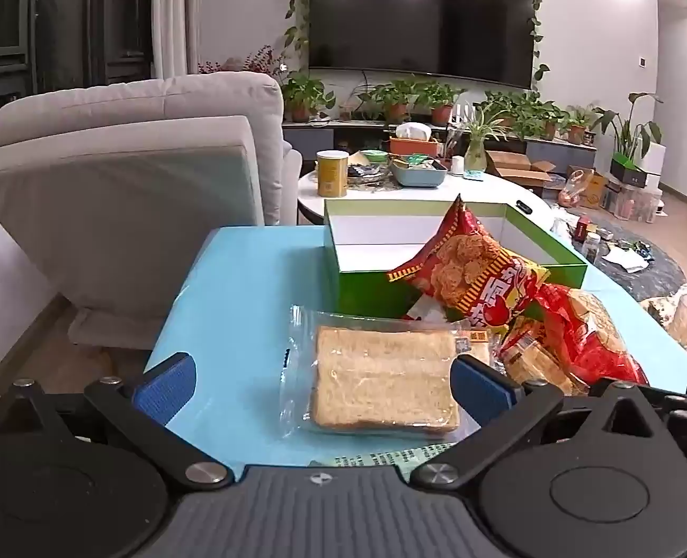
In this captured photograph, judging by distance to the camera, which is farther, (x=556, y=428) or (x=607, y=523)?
(x=556, y=428)

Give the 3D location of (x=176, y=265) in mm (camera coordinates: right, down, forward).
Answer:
(-317, -24, 709)

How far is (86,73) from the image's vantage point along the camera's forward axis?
4.631ft

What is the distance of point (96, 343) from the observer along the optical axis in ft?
2.87

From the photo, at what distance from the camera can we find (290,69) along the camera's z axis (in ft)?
7.66

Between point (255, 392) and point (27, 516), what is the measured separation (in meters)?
0.28

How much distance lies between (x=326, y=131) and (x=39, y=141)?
2.02 meters

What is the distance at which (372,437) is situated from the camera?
0.28 metres

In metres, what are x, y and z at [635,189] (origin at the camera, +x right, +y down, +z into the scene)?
(2.093, -0.606, 2.209)

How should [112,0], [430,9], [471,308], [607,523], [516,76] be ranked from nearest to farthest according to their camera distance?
[607,523] < [471,308] < [112,0] < [430,9] < [516,76]

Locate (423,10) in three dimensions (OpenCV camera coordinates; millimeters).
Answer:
(557, -1764, 2159)

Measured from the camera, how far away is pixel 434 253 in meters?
0.32

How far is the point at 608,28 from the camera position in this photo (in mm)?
2198

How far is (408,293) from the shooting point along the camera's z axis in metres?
0.36

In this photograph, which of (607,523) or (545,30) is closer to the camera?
(607,523)

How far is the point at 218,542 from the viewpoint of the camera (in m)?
0.04

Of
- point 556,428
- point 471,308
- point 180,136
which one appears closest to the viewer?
point 556,428

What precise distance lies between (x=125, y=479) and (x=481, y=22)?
2.97m

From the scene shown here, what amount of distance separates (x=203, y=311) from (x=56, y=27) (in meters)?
1.64

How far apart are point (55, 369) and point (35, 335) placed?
151mm

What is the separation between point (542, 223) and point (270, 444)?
91.2cm

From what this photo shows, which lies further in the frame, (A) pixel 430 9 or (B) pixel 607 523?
(A) pixel 430 9

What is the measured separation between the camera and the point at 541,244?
0.47 metres
